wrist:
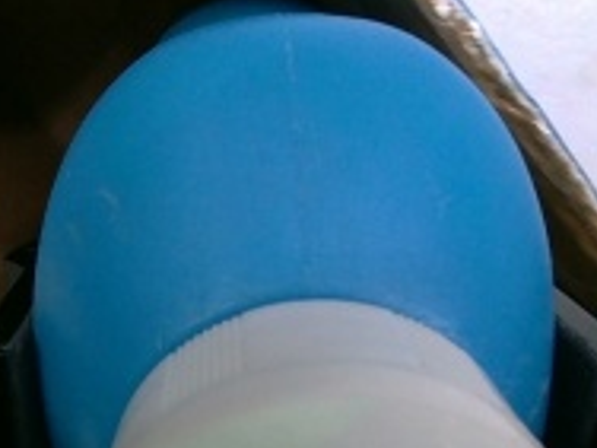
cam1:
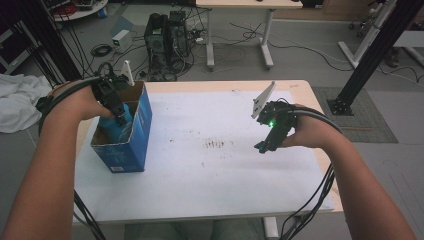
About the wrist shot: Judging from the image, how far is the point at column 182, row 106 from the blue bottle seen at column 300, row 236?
0.02 metres

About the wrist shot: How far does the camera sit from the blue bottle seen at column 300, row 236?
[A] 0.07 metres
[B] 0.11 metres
A

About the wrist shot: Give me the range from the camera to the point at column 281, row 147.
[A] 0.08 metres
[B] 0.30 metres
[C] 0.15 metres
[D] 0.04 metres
A

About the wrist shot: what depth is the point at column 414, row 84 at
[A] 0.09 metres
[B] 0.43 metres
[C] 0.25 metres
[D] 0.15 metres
A

